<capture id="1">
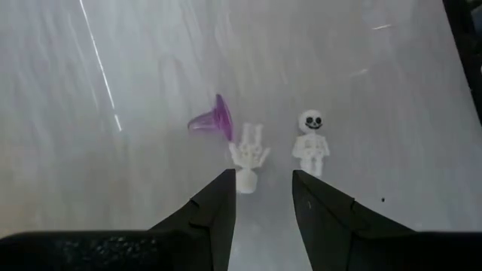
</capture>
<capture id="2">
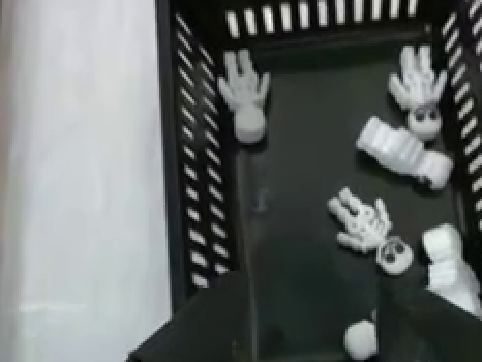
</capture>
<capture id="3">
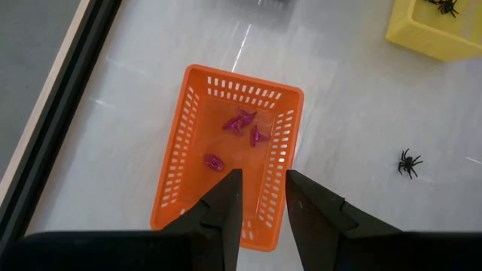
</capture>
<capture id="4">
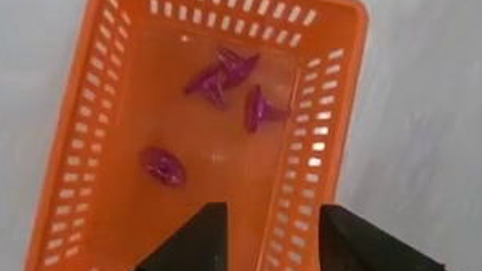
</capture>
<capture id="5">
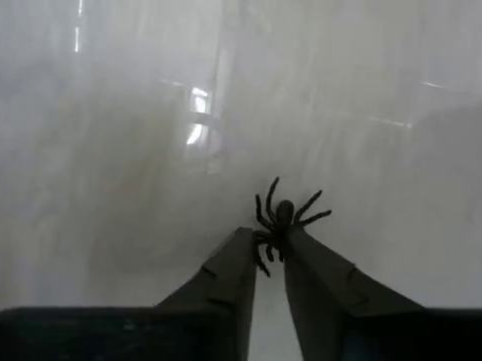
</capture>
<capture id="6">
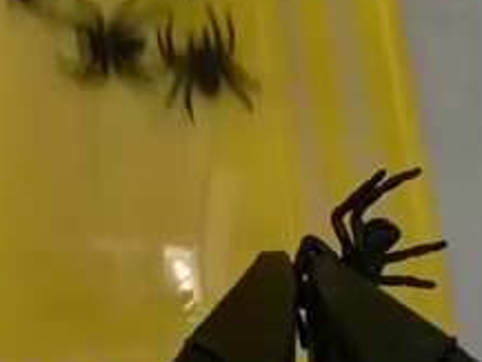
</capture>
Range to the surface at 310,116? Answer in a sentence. The distance from the camera to the surface at 310,116 is 19.5 centimetres.
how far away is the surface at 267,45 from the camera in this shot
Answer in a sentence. The depth of the surface at 267,45 is 20.8 centimetres.
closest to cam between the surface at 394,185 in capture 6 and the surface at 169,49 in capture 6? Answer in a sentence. Comparing the surface at 394,185 in capture 6 and the surface at 169,49 in capture 6, the smaller distance from the camera belongs to the surface at 394,185 in capture 6.
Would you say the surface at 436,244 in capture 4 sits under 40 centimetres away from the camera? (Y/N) Y
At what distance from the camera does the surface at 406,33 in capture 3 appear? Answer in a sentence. The camera sees the surface at 406,33 in capture 3 at a depth of 27.0 centimetres.
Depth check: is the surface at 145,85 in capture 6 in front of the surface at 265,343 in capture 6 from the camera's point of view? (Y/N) N
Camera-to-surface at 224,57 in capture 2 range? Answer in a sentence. Along the camera's viewing axis, the surface at 224,57 in capture 2 is 26.4 centimetres out.
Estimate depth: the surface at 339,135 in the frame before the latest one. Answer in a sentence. The distance between the lens and the surface at 339,135 in the frame before the latest one is 9.3 centimetres.
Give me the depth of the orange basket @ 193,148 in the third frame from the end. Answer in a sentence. From where the picture was taken, the orange basket @ 193,148 in the third frame from the end is about 26.0 centimetres away.
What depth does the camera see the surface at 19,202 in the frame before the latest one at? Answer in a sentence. The distance from the camera to the surface at 19,202 in the frame before the latest one is 6.9 centimetres.
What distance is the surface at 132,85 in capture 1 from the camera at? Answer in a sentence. The camera sees the surface at 132,85 in capture 1 at a depth of 12.1 centimetres.
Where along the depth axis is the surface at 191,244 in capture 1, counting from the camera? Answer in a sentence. Looking through the camera, the surface at 191,244 in capture 1 is about 4.3 centimetres away.
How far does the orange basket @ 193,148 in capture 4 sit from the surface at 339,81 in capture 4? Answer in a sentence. The actual distance between the surface at 339,81 in capture 4 and the orange basket @ 193,148 in capture 4 is close to 8.1 centimetres.
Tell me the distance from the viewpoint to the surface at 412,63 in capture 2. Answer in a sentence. The camera sees the surface at 412,63 in capture 2 at a depth of 25.0 centimetres.
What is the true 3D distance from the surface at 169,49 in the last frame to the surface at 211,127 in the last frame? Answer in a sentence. As the crow flies, the surface at 169,49 in the last frame to the surface at 211,127 in the last frame is 2.5 centimetres.
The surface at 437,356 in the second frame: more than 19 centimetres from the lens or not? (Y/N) N
